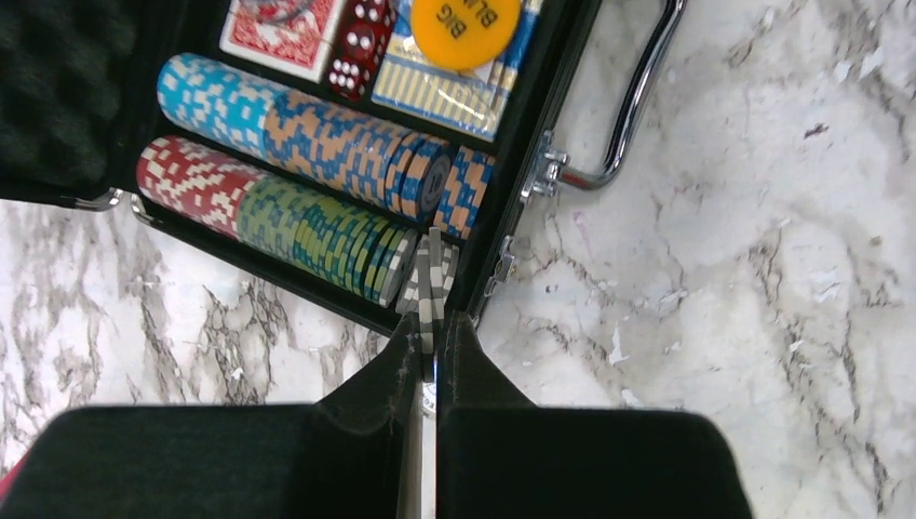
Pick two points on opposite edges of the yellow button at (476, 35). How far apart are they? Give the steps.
Physical size ≈ 4.4 cm
Edge pixels: (414, 35), (512, 35)
Size in the image = 512 − 414 = 98 px
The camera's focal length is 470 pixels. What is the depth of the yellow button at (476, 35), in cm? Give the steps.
Distance = focal length × physical size / size in the image = 470 × 4.4 / 98 = 21.1 cm
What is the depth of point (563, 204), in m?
0.231
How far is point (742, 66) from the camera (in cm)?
20.8
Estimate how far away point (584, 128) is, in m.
0.226
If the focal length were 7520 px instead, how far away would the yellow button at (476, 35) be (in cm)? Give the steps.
Distance = focal length × physical size / size in the image = 7520 × 4.4 / 98 = 337.6 cm
